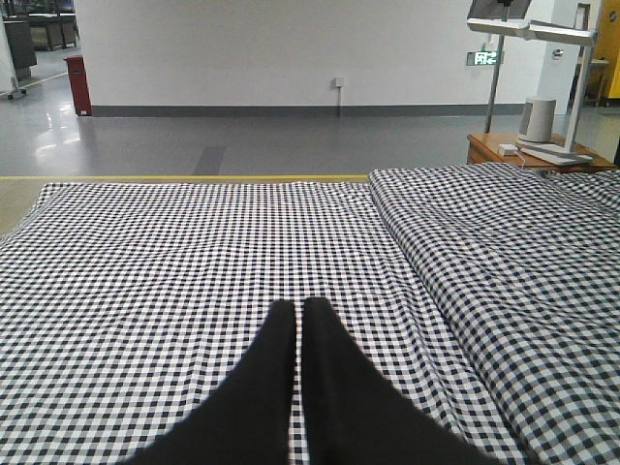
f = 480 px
The photo places the surface at <177, 437> at a depth of 6.6 cm.
The Euclidean distance from the surface at <511, 16> to the surface at <186, 422> measures 231.4 cm.
The depth at the surface at <500, 190> is 126.2 cm.
The depth of the surface at <26, 407> is 70.3 cm.
The distance from the camera to the surface at <186, 422> is 6.8 cm.
